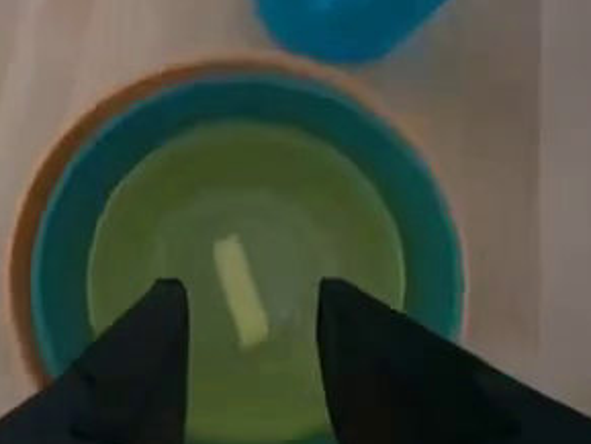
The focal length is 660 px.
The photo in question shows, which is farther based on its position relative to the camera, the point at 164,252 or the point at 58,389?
the point at 164,252

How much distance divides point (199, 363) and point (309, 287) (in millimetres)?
55

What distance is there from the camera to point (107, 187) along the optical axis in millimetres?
247

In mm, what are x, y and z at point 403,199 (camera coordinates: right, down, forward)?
(39, -9, 256)

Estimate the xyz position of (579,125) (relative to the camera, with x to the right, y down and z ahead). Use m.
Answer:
(0.153, -0.053, 0.384)

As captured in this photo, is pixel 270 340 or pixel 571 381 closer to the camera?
pixel 270 340

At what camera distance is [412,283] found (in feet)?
0.836

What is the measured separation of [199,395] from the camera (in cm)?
25.2

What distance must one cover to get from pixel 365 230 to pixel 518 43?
193 millimetres

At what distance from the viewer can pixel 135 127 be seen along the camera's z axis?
247 millimetres

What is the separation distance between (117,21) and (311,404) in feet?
0.835

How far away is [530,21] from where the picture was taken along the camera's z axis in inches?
15.76

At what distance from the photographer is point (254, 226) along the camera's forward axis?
0.278 m

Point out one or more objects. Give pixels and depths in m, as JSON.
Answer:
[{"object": "yellow bowl", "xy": [162, 224], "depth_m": 0.265}]

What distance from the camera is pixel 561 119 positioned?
0.384 metres

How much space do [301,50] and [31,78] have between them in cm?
15.8

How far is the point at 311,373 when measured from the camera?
0.862ft

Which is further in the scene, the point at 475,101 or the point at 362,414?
the point at 475,101
